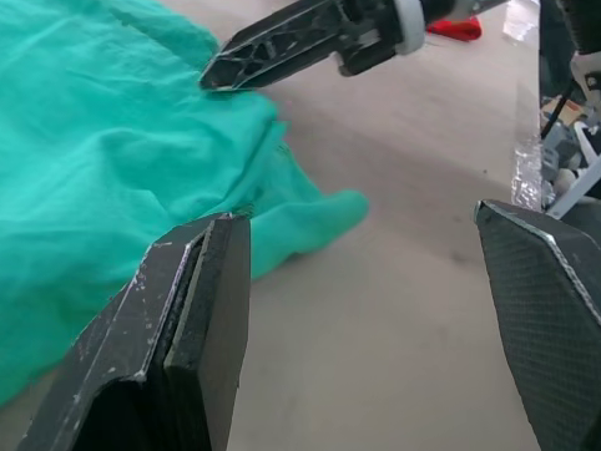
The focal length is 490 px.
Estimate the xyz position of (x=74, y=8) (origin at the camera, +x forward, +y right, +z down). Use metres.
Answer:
(0.243, -0.114, -0.110)

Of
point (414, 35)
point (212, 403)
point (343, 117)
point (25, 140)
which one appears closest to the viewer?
point (212, 403)

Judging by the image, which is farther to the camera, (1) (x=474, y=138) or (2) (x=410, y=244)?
(1) (x=474, y=138)

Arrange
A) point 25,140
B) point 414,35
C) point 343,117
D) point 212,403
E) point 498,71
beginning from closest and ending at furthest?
point 212,403 < point 25,140 < point 414,35 < point 343,117 < point 498,71

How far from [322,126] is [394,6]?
0.095m

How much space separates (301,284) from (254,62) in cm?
10.9

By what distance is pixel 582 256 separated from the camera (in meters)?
0.068

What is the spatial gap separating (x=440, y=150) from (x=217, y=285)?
0.286 metres

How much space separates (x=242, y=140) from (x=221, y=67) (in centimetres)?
4.3

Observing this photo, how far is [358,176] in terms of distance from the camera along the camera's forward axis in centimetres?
28.2

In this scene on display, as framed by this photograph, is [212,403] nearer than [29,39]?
Yes

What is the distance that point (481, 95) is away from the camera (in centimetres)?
39.9

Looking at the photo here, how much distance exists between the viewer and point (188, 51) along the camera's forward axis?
0.265 meters

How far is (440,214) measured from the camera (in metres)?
0.280

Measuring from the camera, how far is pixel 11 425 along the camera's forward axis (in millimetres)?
143

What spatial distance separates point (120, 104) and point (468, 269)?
187 mm

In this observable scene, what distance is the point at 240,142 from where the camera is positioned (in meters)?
0.217

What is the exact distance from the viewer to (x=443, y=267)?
251 millimetres

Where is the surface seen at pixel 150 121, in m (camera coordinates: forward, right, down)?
(0.217, -0.066, -0.046)

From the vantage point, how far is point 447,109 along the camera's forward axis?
1.205ft

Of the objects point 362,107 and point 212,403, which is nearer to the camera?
point 212,403

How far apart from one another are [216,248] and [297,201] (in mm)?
158

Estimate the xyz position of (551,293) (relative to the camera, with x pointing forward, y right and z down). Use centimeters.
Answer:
(6.8, 3.5, 0.9)
